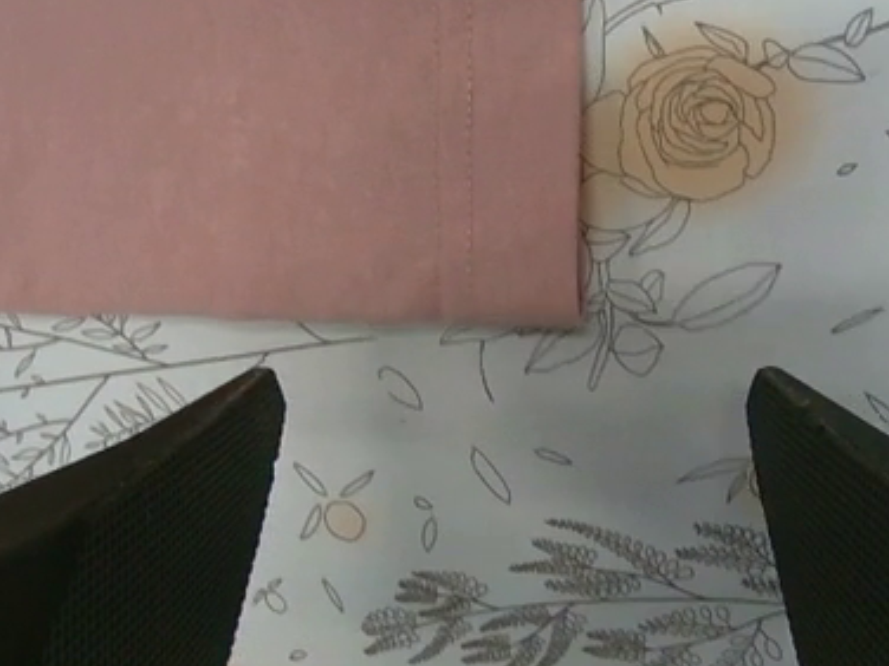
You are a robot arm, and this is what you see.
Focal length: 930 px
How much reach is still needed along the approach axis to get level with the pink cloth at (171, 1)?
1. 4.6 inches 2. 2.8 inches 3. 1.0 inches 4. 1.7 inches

2

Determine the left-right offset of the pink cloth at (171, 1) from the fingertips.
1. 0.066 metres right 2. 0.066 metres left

2

